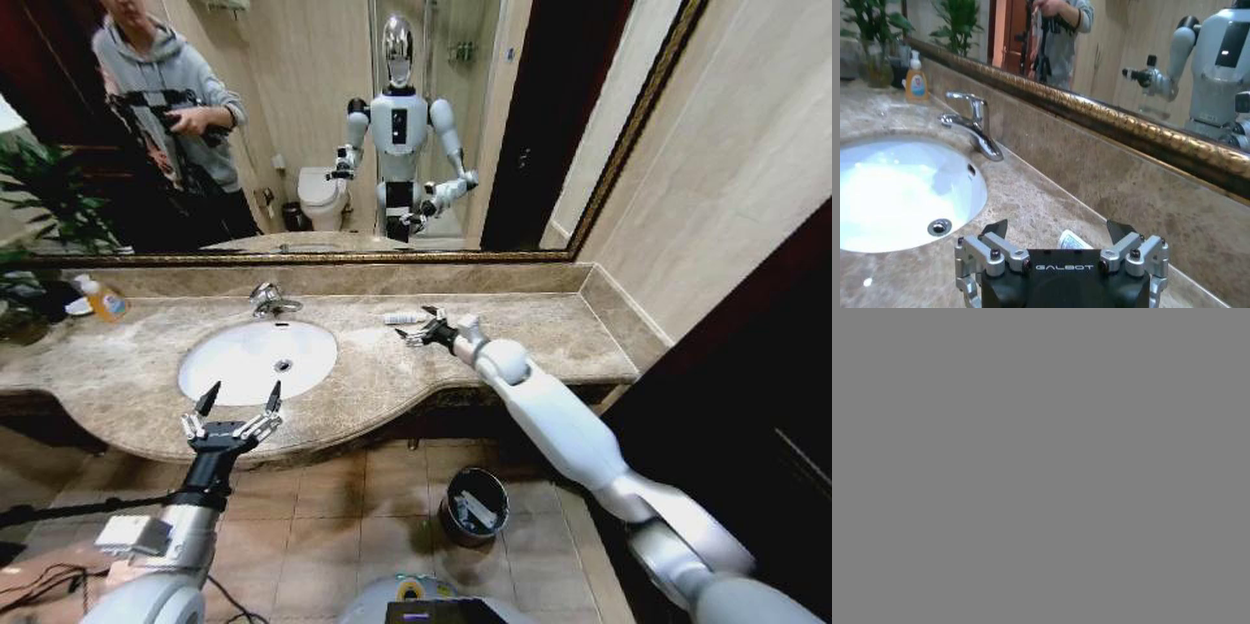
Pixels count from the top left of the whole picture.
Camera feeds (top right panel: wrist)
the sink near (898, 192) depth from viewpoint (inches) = 19.8
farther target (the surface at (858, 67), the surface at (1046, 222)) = surface at (858, 67)
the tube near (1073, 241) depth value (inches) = 12.7
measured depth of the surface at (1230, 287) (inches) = 12.5
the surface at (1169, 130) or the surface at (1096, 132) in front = surface at (1169, 130)
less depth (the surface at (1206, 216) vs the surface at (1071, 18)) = surface at (1206, 216)
